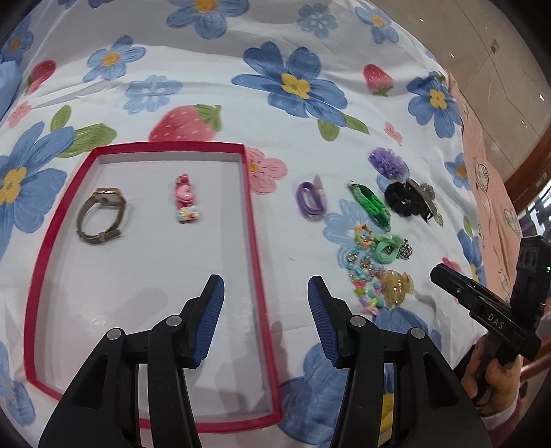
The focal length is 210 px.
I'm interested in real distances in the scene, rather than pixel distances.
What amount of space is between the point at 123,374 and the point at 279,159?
0.949 ft

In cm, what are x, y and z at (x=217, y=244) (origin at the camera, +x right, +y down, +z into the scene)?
(-4.7, 1.7, 20.2)

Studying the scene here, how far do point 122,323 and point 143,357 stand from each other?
0.348 feet

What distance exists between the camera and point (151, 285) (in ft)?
0.53

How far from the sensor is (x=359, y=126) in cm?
43.2

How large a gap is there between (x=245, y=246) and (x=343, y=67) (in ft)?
1.85

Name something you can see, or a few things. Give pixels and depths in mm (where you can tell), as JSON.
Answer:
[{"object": "watch", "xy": [101, 215], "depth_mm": 180}, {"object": "red tray", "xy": [253, 248], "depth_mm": 183}, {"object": "green bracelet", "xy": [371, 205]}, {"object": "flowered bedspread", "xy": [282, 55], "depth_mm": 390}, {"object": "green band", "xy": [387, 249]}, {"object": "bead string", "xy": [365, 293]}]

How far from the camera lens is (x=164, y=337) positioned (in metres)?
0.07

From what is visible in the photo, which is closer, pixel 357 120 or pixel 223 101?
pixel 223 101

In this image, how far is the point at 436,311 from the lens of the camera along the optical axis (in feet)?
0.72

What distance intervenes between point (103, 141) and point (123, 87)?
14.2 cm

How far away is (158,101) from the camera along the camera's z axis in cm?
29.8

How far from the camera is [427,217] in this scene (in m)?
0.33

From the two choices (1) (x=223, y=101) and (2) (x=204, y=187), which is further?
(1) (x=223, y=101)

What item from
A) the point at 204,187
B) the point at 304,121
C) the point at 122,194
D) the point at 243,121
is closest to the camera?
the point at 122,194

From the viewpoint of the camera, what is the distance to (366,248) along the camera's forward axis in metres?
0.25

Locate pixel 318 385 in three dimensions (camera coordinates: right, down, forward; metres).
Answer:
(0.045, 0.135, 0.140)

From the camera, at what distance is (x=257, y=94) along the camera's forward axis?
355 mm
